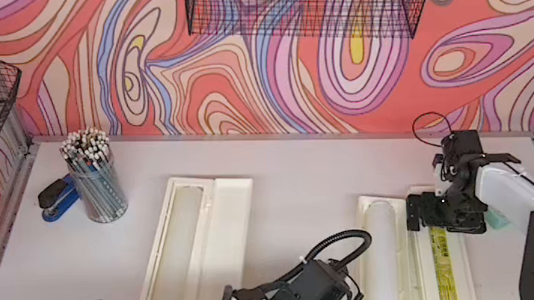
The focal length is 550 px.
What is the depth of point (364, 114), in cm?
123.2
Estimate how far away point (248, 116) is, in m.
1.231
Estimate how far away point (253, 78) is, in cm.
115.5
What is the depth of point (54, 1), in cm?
101.2
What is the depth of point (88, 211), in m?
1.063
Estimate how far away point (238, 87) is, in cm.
117.2
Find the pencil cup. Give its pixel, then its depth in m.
(87, 152), 0.950 m
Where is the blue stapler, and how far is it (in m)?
(56, 199), 1.071 m
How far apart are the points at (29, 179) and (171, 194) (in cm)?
35.6
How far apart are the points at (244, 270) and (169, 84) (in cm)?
46.1
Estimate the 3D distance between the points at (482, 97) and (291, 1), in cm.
48.7
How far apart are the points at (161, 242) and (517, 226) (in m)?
0.569
